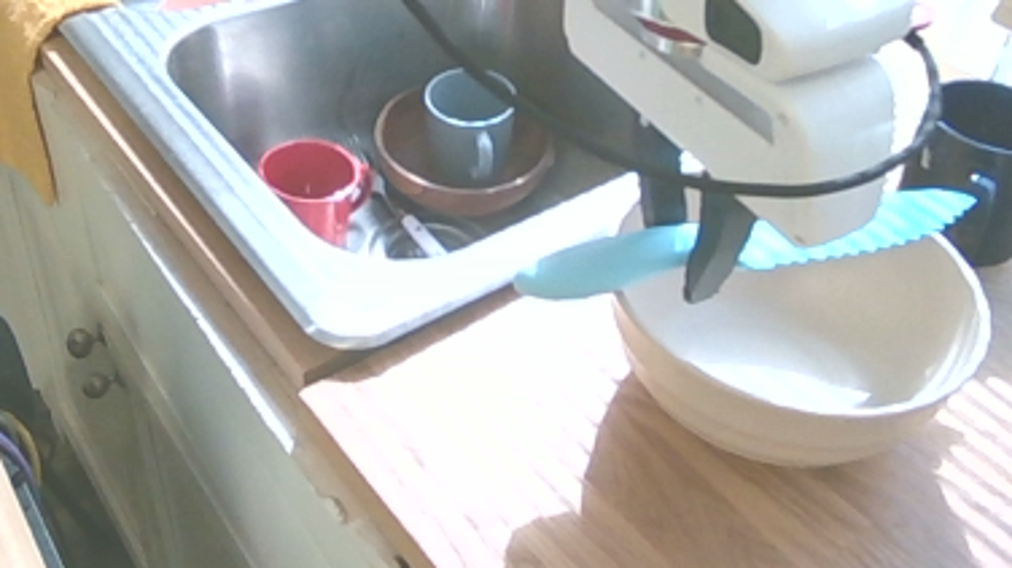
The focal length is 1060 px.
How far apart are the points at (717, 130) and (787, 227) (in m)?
0.053
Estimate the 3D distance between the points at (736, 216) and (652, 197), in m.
0.066
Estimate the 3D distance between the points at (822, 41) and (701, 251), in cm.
15.8
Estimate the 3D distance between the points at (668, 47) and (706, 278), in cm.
11.9
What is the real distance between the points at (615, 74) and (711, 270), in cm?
10.7
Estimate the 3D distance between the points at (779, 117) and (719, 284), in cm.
15.1
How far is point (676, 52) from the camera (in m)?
0.471
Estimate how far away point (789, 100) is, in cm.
38.9
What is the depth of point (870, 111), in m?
0.396
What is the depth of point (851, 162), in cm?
40.1
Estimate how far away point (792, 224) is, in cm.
41.6
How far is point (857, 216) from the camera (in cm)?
41.6
